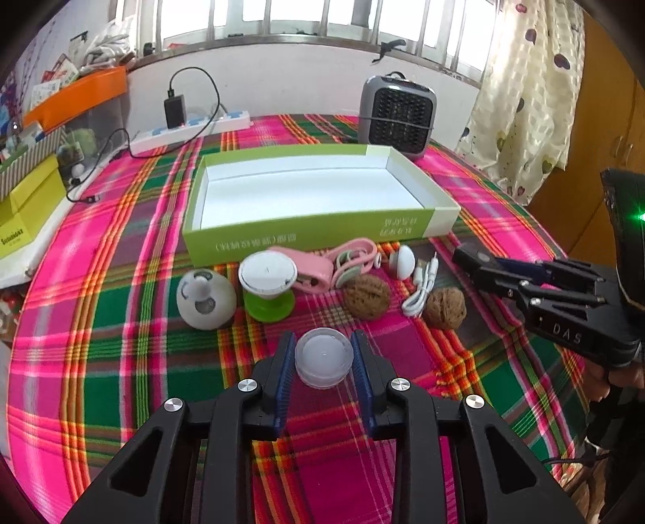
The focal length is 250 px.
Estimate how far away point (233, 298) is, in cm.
15.2
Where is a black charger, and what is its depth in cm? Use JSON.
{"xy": [175, 111], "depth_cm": 33.9}
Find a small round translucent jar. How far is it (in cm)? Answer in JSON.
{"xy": [324, 357], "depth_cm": 10.8}
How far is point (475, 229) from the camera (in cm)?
25.0
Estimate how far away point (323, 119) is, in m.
0.491
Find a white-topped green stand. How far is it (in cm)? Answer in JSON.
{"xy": [268, 287], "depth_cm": 13.1}
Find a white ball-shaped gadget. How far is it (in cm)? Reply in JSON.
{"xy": [205, 298], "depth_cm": 13.8}
